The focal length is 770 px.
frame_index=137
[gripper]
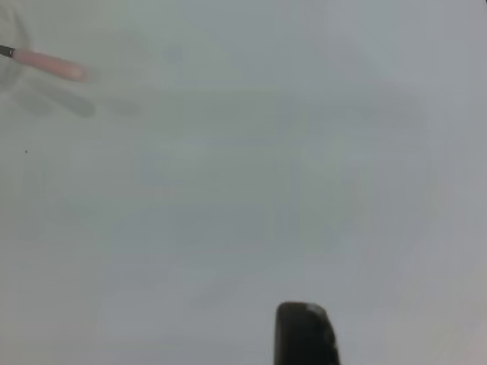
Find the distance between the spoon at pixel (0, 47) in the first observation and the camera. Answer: 52.4 centimetres
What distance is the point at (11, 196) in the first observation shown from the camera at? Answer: 48.3 centimetres
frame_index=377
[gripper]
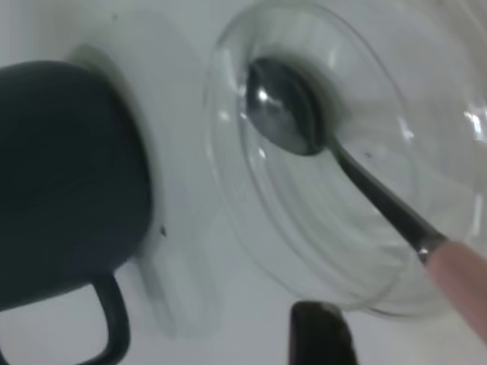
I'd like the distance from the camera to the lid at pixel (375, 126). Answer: 19.3 centimetres
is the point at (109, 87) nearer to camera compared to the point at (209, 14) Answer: no
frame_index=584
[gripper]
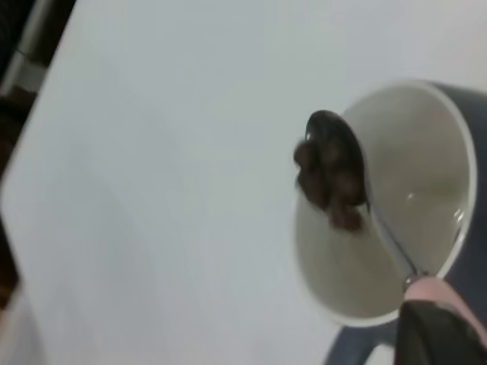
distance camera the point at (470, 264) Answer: 21.2 centimetres
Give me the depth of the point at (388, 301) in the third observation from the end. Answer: 48.4 centimetres
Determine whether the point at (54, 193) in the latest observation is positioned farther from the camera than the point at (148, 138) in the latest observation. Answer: yes
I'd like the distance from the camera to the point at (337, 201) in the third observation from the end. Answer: 50.9 centimetres
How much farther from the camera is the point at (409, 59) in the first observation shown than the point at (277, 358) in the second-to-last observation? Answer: 30.8 centimetres
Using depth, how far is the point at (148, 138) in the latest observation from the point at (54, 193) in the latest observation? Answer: 16.9 centimetres
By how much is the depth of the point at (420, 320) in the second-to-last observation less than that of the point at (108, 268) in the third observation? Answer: 37.0 centimetres
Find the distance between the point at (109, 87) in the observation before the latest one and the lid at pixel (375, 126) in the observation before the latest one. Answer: 13.3 centimetres
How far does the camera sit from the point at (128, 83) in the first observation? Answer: 52.8 centimetres
